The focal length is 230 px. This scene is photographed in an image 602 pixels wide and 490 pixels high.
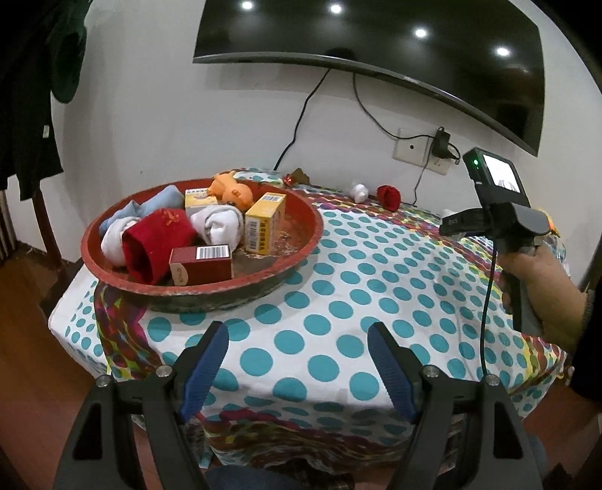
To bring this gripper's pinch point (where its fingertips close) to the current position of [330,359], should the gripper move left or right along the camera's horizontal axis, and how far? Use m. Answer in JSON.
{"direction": "right", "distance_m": 0.027}

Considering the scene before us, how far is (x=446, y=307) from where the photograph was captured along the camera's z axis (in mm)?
240

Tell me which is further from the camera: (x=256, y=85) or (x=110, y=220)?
(x=256, y=85)

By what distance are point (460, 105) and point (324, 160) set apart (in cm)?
38.7

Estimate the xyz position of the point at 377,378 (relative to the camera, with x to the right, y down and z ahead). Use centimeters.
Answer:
(6.4, 9.4, 15.9)

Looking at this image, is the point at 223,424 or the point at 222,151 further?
the point at 222,151

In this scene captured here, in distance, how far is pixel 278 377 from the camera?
0.154 meters

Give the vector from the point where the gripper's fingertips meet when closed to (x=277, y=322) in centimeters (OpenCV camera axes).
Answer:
(-1.7, 1.9, 6.7)

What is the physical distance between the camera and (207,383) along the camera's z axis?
0.081 metres

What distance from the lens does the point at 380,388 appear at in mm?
152

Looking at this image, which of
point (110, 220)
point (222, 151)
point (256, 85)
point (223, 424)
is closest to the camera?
point (223, 424)

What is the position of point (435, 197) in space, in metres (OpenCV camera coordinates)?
(0.396, -0.180, 0.561)

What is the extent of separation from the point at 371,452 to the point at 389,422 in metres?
0.118

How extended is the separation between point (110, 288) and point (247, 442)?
0.847ft

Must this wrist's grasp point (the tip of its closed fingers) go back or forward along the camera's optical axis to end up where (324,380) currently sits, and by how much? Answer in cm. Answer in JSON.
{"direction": "forward", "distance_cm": 2.5}

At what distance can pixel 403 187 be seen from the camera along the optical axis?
561 mm

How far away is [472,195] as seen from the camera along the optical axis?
535 mm

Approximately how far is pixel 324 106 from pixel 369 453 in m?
0.683

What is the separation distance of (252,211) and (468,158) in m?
0.276

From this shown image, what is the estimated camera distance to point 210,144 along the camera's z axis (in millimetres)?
544

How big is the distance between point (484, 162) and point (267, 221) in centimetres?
26.8

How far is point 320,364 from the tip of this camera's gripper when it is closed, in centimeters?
6.2

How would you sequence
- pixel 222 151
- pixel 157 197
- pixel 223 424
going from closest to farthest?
pixel 223 424, pixel 157 197, pixel 222 151

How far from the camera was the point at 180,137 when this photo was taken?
1.739 feet

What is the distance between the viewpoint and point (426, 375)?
0.218ft

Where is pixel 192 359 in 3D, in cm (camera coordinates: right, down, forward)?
(-4.1, 3.9, 7.8)

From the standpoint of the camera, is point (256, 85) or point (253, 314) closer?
point (253, 314)
